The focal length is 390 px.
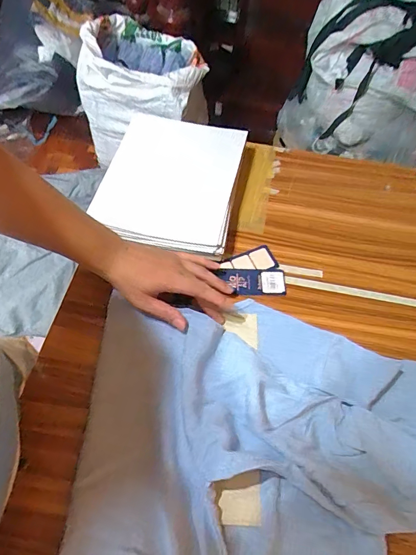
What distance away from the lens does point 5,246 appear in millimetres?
926

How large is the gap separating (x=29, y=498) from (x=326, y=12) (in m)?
1.528

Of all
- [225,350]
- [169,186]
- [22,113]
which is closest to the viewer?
[225,350]

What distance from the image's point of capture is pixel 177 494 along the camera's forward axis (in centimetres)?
41.6

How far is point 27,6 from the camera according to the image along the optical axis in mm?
1675

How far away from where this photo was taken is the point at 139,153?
142.5 centimetres

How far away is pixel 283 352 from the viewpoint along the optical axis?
1.699 ft

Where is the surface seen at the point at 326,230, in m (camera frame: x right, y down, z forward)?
(0.193, -0.077, 0.638)

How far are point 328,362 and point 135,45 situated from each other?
50.95 inches

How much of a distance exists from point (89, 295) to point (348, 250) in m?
0.404

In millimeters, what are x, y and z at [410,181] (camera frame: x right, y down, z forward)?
(359, -171, 695)

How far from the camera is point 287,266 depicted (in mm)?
599

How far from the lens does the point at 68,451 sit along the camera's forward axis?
454 mm

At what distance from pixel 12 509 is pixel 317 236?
543 millimetres

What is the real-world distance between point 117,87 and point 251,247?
890 millimetres

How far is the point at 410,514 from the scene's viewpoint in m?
0.411

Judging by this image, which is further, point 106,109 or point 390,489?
point 106,109

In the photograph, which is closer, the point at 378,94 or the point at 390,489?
the point at 390,489

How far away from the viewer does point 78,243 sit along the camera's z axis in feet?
1.560

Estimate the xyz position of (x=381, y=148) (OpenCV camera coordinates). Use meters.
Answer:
(0.602, -0.446, 1.359)

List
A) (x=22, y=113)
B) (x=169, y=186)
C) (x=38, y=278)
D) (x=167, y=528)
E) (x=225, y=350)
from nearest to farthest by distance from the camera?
(x=167, y=528) → (x=225, y=350) → (x=38, y=278) → (x=169, y=186) → (x=22, y=113)

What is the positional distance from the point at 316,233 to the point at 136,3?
132.5 cm

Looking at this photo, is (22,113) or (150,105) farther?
(22,113)
